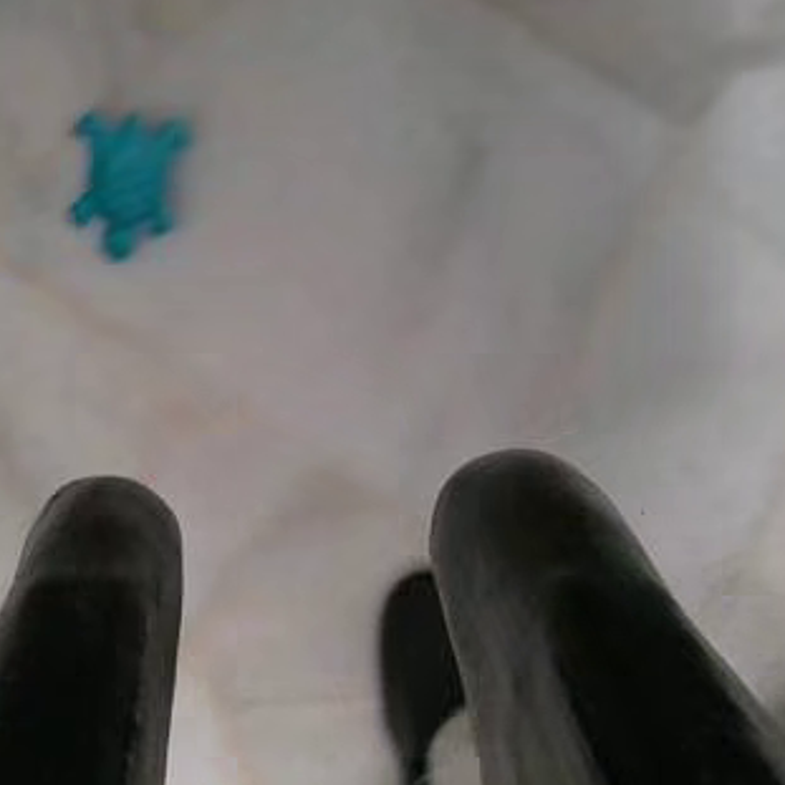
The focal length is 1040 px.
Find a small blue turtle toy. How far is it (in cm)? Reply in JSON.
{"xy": [132, 152], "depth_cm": 62.9}
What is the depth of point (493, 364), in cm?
61.5
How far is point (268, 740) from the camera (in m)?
0.62
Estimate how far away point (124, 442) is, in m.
0.64
